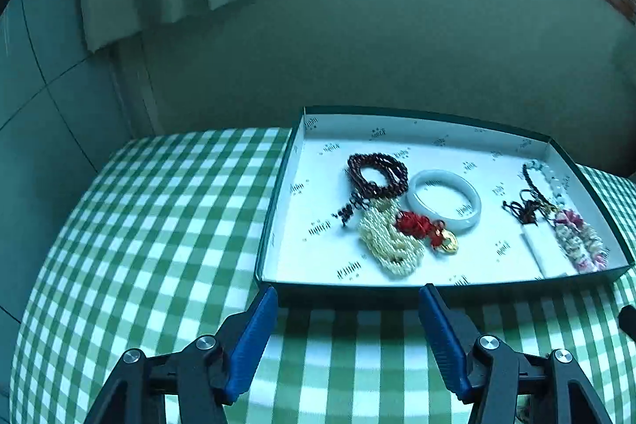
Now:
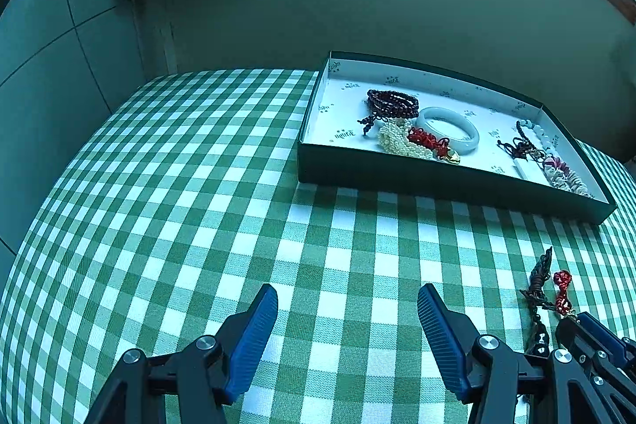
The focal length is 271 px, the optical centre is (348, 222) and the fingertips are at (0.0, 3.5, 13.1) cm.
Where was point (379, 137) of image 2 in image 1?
[360, 230]
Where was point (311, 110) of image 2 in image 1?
[278, 196]
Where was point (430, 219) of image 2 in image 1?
[419, 339]
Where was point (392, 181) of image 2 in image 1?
[374, 299]
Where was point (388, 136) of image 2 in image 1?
[370, 231]
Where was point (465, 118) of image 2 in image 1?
[463, 180]
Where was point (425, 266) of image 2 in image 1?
[409, 400]
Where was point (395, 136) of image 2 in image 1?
[379, 230]
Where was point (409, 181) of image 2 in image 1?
[395, 297]
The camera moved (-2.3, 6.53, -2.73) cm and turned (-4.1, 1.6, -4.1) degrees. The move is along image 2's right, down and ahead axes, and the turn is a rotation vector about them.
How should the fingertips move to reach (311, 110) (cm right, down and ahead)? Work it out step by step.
Match in image 1: (278, 196)
Lens distortion: too large to triangulate
Estimated depth ≈ 20.2 cm
Right of the camera ≈ -3.0 cm
Down from the camera ≈ -9.0 cm
From the fingertips = (right, down, depth) - fingertips = (-3.0, -9.0, 20.2) - (0.0, 3.5, 13.1) = (-3.0, -12.5, 7.1) cm
Between the fingers? no
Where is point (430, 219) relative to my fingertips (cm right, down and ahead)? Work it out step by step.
Match in image 1: (419, 339)
Lens distortion: too large to triangulate
Estimated depth ≈ 18.3 cm
Right of the camera ≈ 5.7 cm
Down from the camera ≈ -0.3 cm
From the fingertips = (right, down, depth) - fingertips = (5.7, -0.3, 18.3) - (0.0, 3.5, 13.1) = (5.7, -3.8, 5.2) cm
Between the fingers? no
